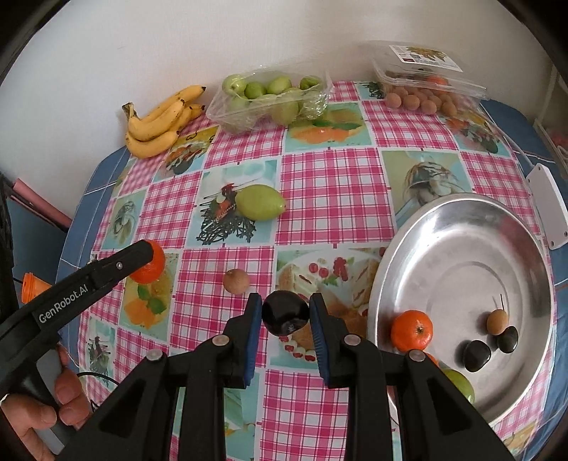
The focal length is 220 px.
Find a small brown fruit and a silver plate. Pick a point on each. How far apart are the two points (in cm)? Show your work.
Small brown fruit: at (235, 281), depth ≈ 20.1 cm
Silver plate: at (461, 248), depth ≈ 16.9 cm
Offset across the image ≈ 23.1 cm
Depth offset = 20.1 - 16.9 = 3.2 cm
Distance = √(offset across the image² + depth offset²) = √(23.1² + 3.2²) = 23.3 cm
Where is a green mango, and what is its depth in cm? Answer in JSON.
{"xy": [260, 207], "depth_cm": 21.7}
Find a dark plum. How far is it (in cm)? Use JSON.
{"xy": [284, 312], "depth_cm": 12.1}
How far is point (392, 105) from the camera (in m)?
0.256
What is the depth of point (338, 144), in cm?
25.3
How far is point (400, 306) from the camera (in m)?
0.171
